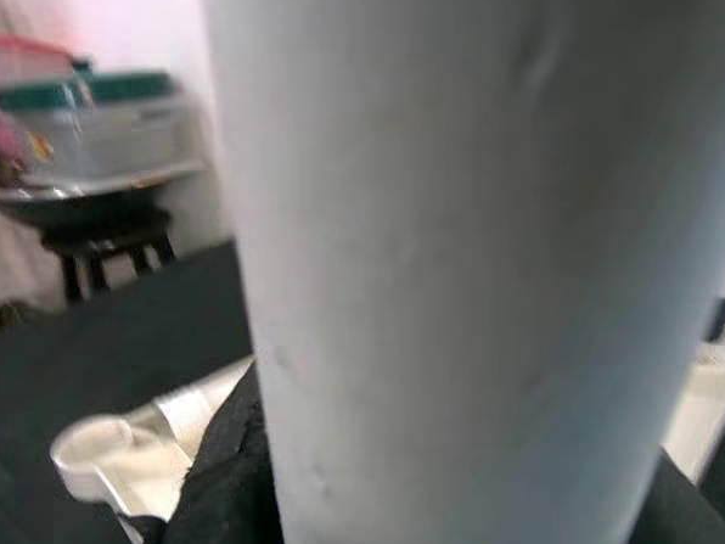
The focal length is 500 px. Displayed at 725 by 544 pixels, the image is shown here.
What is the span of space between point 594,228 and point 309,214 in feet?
0.086

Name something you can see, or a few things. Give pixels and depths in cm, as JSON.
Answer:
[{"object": "leg", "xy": [462, 268], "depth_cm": 4.5}, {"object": "dark stool", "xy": [96, 248], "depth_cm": 92.4}]

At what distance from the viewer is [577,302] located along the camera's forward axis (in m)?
0.046

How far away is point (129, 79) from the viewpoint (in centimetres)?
89.1

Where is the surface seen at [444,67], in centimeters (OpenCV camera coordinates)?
(0.7, -1.6, 3.9)

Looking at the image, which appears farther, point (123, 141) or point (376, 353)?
point (123, 141)

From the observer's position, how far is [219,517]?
61 mm

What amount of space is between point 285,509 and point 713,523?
0.182ft

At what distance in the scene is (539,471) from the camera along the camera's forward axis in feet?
0.174

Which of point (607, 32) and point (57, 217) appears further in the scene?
point (57, 217)

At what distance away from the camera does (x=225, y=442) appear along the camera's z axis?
0.227 ft

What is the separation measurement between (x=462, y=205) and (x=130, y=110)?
1.027 m

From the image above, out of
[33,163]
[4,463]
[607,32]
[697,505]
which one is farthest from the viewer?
[33,163]

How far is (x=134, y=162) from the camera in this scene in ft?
3.130

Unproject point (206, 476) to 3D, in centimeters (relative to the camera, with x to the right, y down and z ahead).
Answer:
(-2.1, 2.7, 6.6)

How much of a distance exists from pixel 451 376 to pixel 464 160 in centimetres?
2.1

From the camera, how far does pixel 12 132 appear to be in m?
0.826

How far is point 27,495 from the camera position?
35.4 cm
